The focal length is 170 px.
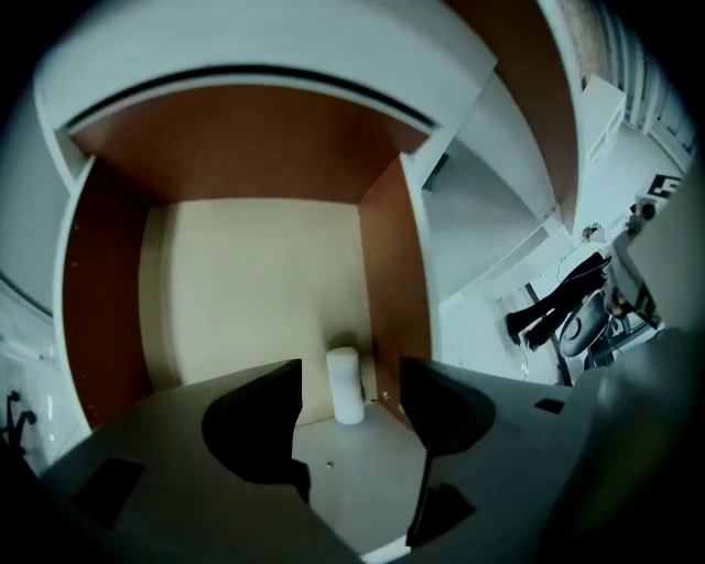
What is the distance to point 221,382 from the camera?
0.053 m

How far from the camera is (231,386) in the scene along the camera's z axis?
5.3 centimetres
